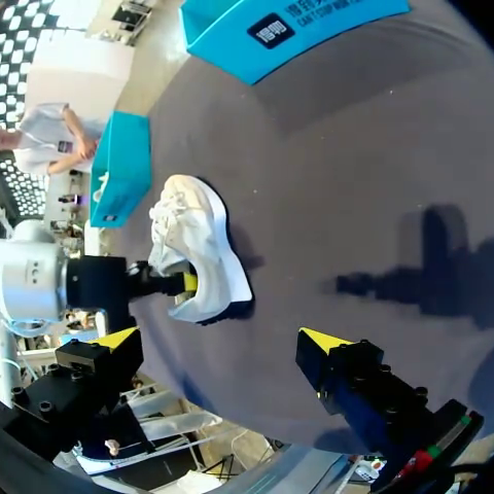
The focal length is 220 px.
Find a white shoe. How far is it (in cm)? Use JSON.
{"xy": [183, 236], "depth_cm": 31.3}
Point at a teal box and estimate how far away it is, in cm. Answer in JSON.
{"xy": [121, 156], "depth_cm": 54.4}
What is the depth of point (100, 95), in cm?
398.4
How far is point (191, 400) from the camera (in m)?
0.509
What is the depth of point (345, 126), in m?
0.202
